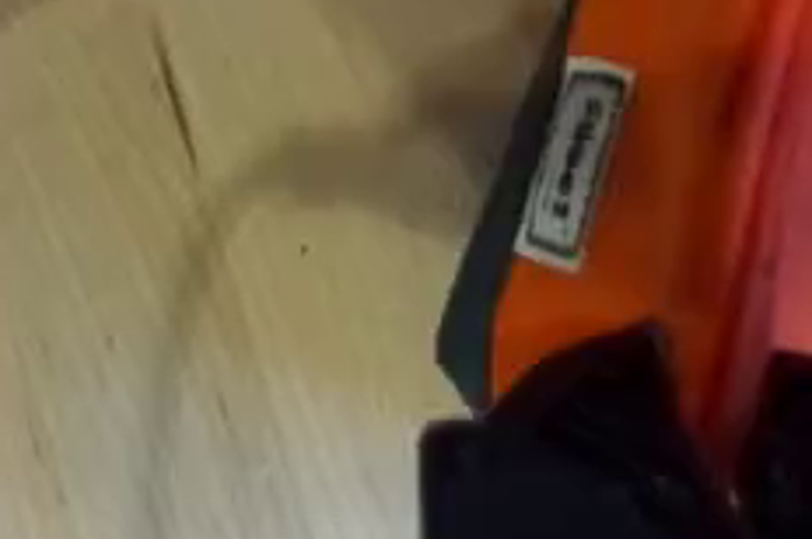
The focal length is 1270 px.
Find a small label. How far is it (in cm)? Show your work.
Position in the image: (596, 85)
Endpoints: (547, 262), (601, 63)
Apparent size = sqrt((601 - 547)^2 + (262 - 63)^2) = 206 px
True size: about 3.6 cm
Depth = focal length * true size / apparent size = 1270 * 3.6 / 206 = 22.2 cm
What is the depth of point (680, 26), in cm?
20.3
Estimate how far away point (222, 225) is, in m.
0.293
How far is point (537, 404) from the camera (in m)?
0.151
